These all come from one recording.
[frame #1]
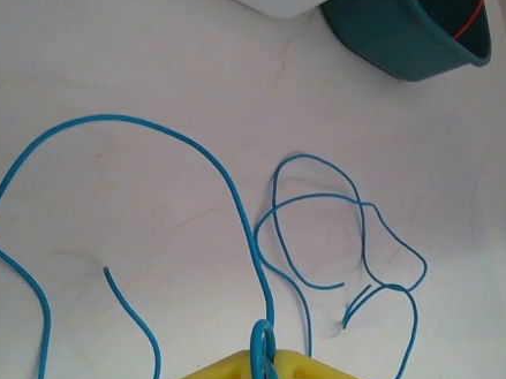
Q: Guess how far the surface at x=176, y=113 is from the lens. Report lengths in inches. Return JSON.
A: {"value_in": 8.6}
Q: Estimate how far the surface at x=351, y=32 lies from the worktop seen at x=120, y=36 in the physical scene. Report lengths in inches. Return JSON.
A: {"value_in": 7.1}
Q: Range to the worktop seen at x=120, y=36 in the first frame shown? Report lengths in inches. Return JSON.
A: {"value_in": 8.1}
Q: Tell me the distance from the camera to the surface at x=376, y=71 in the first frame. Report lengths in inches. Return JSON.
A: {"value_in": 14.5}
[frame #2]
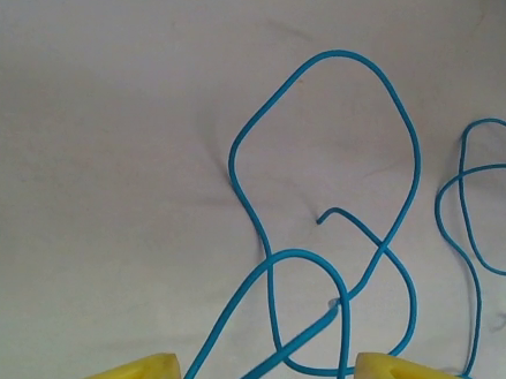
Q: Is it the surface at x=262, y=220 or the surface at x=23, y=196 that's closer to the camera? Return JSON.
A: {"value": "surface at x=23, y=196"}
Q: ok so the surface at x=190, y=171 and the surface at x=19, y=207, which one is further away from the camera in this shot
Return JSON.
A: {"value": "surface at x=190, y=171"}
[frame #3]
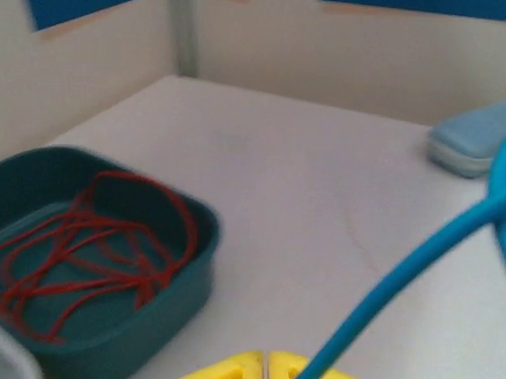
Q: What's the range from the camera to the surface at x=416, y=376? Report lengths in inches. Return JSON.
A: {"value_in": 11.9}
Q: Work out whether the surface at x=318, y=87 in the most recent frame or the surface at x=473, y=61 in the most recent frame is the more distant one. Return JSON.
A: {"value": "surface at x=318, y=87 in the most recent frame"}
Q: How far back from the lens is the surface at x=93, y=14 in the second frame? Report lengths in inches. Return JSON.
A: {"value_in": 4.9}
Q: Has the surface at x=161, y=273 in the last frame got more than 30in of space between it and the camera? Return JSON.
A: {"value": false}
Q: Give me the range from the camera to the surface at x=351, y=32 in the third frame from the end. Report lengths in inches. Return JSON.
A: {"value_in": 12.7}
